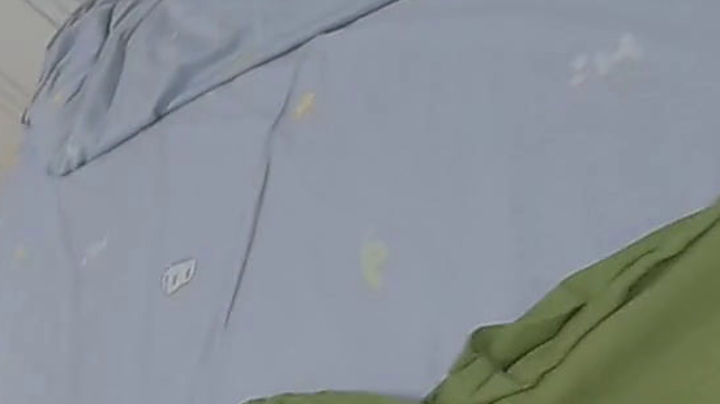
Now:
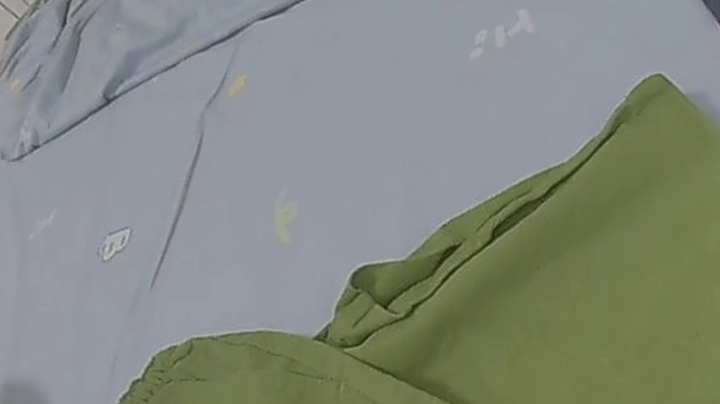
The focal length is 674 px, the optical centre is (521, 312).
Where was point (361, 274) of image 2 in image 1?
[479, 336]
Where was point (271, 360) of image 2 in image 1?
out of view
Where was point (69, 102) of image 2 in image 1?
[117, 117]
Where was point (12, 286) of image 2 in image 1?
[67, 313]
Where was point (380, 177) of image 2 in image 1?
[479, 218]
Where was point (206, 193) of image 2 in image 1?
[279, 225]
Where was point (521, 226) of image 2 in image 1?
[655, 286]
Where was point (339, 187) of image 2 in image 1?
[433, 226]
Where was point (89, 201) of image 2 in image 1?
[146, 225]
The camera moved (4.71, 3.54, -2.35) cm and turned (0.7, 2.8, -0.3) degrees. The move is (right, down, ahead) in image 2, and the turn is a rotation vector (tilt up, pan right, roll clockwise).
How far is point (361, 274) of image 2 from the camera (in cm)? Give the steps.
Same point in image 1: (479, 336)
Lens distortion: small
Corrected for the turn = (479, 336) rotated by (-0.7, -2.8, 0.3) degrees = (446, 344)
Disparity in x = 446 − 361 = 85 px
Pixels from centre = 446 − 521 = -75 px
Depth = (focal length × move right − pixels from centre × move ahead) / disparity = (674 × 4.71 − (-75) × (-2.35)) / 85 = (3174.54 − 176.25) / 85 = 2998.29 / 85 = 35.3 cm
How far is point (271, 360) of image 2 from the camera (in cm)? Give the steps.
Same point in image 1: out of view, so can't triangulate
Estimated depth ≈ 35.4 cm
